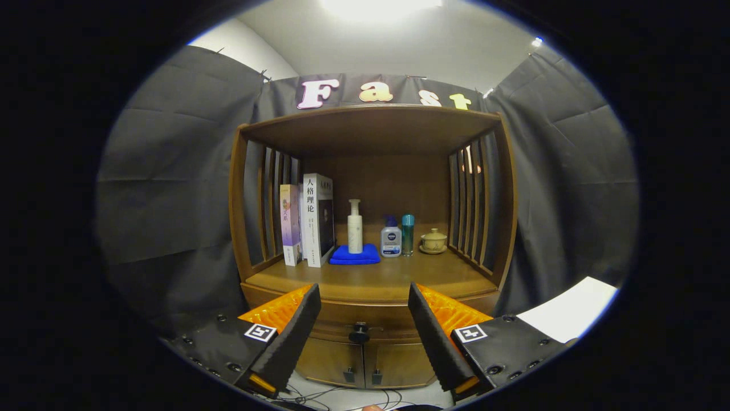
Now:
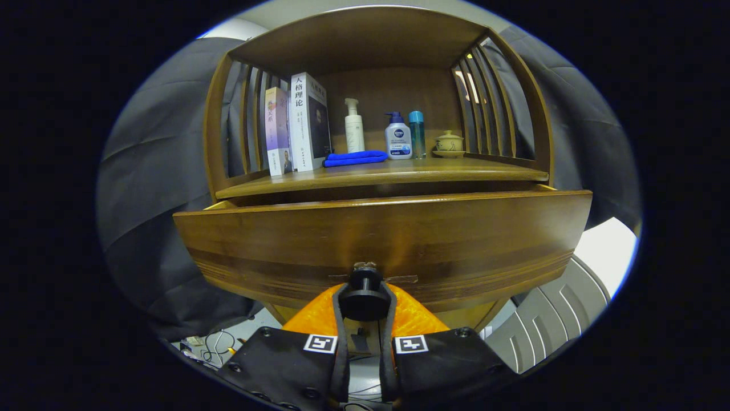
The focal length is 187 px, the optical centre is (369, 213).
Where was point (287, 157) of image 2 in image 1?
[298, 250]
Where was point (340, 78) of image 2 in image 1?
[346, 163]
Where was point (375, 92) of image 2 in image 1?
[376, 182]
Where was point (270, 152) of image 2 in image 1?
[285, 247]
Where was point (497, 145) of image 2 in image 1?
[471, 248]
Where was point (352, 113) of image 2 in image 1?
[354, 213]
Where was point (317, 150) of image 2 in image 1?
[324, 246]
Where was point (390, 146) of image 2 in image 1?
[383, 247]
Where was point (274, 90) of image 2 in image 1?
[287, 187]
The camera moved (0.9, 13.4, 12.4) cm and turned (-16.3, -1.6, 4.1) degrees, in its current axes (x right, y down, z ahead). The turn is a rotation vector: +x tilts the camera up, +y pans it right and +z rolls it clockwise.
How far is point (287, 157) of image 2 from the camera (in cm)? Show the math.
Match in image 1: (298, 250)
Lens distortion: too large to triangulate
Estimated depth ≈ 37.0 cm
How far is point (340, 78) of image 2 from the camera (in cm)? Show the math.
Match in image 1: (346, 163)
Lens distortion: too large to triangulate
Estimated depth ≈ 42.5 cm
